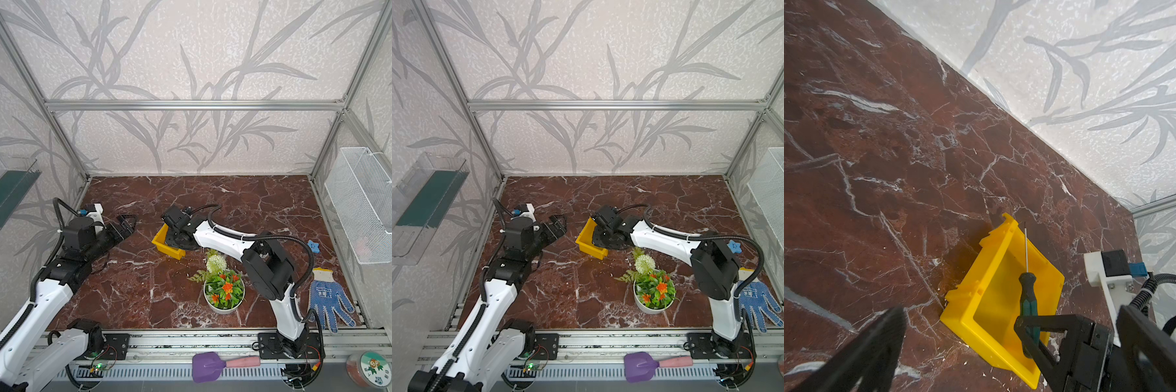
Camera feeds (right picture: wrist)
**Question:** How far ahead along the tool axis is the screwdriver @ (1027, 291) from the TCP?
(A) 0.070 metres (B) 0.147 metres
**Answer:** B

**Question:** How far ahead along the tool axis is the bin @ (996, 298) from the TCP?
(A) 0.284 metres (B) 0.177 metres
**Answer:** B

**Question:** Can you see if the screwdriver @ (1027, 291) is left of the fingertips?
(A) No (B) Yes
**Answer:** A

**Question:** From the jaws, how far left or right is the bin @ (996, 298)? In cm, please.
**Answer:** left: 1.9 centimetres

